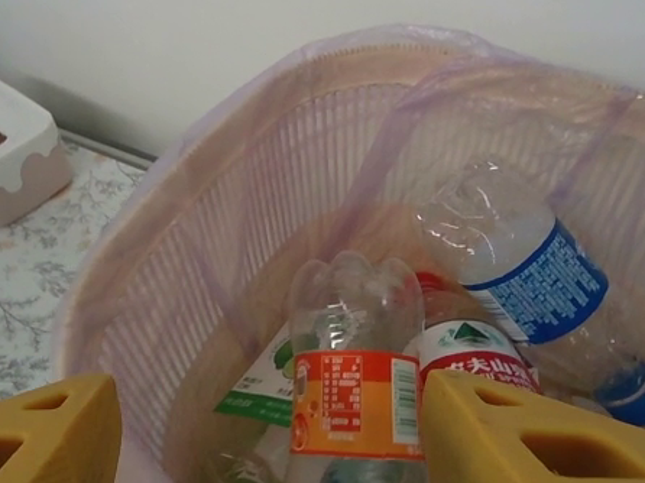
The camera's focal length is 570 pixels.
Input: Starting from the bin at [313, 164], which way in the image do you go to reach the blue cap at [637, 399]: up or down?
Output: down
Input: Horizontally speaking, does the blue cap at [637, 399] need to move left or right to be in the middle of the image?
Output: left
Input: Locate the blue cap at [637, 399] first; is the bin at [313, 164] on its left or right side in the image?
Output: left
